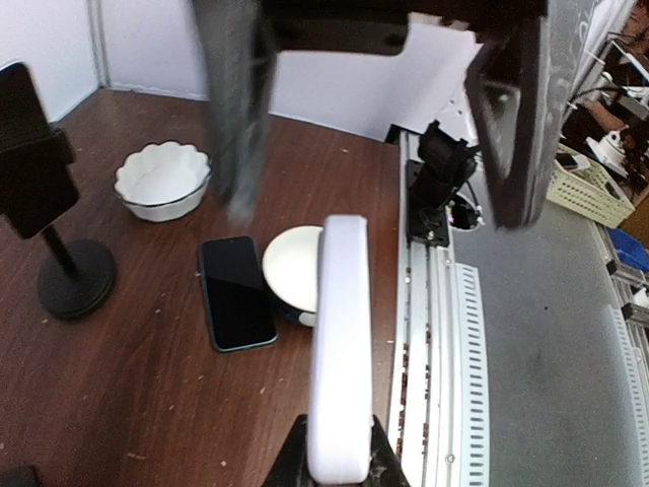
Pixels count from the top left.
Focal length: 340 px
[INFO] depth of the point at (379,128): 70.0 centimetres
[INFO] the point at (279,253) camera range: 36.2 centimetres
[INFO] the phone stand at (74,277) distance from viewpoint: 32.7 centimetres
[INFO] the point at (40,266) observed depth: 33.8 centimetres
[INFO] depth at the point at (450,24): 10.8 centimetres
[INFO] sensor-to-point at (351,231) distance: 9.0 centimetres
